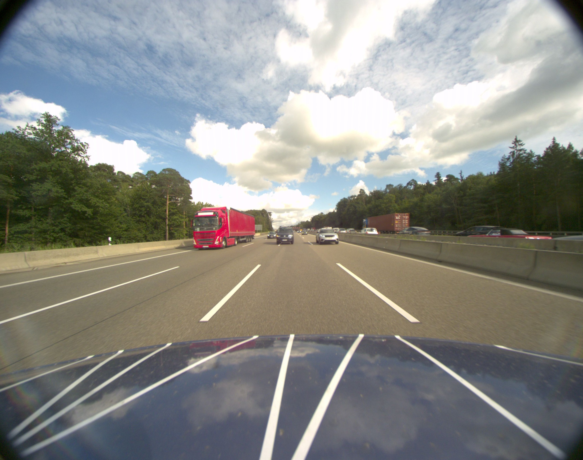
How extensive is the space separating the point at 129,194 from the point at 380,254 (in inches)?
2550

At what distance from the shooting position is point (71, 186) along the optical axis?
3152 cm

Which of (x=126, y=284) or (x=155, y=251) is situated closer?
(x=126, y=284)

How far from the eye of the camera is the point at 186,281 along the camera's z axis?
7149 mm

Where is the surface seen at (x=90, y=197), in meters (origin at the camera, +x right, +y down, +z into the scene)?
(-31.23, -5.37, 31.59)

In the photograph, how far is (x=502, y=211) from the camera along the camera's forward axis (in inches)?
1780

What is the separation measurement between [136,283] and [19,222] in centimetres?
4689

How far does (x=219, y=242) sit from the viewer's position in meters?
18.0

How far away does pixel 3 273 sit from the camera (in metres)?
8.92

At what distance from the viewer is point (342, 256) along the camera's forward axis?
1218 centimetres

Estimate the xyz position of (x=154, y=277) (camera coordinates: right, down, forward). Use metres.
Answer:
(-5.31, 1.74, 7.89)

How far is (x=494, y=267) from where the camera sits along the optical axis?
6.51 meters

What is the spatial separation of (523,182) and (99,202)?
262 ft

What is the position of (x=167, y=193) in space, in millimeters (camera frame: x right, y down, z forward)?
(-33727, -10392, 54999)

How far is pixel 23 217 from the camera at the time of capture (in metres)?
37.3

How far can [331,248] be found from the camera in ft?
55.8

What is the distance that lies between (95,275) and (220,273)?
17.7 ft

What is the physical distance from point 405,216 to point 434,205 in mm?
39489

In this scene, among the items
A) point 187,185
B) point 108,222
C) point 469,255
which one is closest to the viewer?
point 469,255

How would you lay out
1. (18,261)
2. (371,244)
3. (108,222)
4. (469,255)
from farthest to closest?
(108,222) → (371,244) → (18,261) → (469,255)

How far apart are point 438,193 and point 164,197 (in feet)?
285

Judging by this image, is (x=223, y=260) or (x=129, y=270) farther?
(x=223, y=260)

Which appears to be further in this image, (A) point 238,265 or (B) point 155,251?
(B) point 155,251
